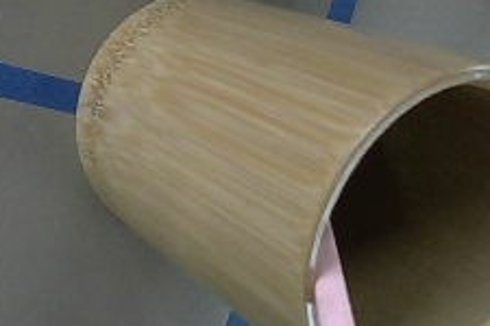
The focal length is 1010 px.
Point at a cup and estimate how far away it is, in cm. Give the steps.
Position in the image: (238, 122)
Edge pixels: (248, 321), (404, 44)
Apparent span = sqrt((404 - 248)^2 + (321 - 44)^2) = 318 px
Real span: about 7.3 cm
Depth = focal length * real span / apparent span = 1010 * 7.3 / 318 = 23.2 cm
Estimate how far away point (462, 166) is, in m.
0.27
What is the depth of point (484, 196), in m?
0.26
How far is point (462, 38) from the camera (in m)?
0.37
